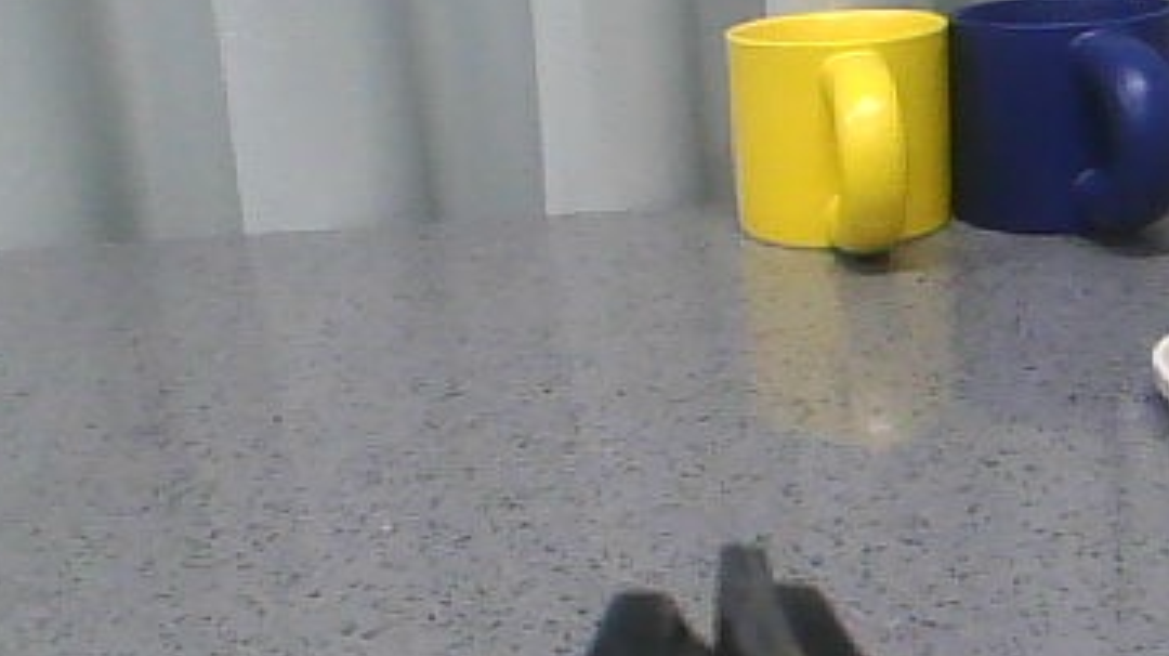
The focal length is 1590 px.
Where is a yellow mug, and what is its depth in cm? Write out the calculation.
Pixel: (839, 92)
Endpoints: (733, 134), (947, 129)
Apparent span = √((947 − 733)² + (134 − 129)²) = 214 px
Physical span ≈ 8.4 cm
Distance from the camera = focal length × physical span ÷ apparent span = 1590 × 8.4 ÷ 214 = 62.4 cm
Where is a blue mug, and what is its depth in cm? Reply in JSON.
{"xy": [1069, 134], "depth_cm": 59.7}
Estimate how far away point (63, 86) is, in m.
0.71
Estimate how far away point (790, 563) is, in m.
0.37
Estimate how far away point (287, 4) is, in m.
0.69
